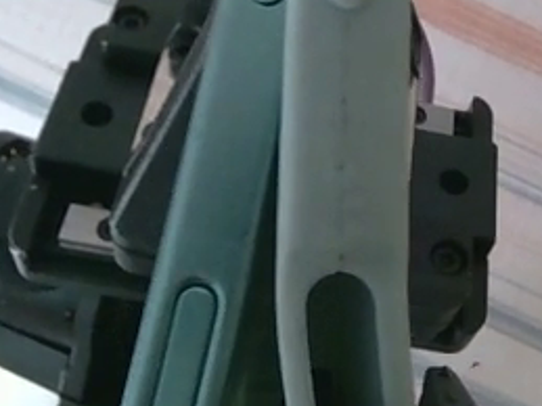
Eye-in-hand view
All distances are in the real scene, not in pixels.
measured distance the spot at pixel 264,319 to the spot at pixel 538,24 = 663 mm
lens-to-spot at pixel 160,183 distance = 151 mm
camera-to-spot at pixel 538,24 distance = 686 mm
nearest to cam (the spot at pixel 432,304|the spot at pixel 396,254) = the spot at pixel 396,254
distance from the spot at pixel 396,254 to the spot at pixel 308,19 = 21 mm
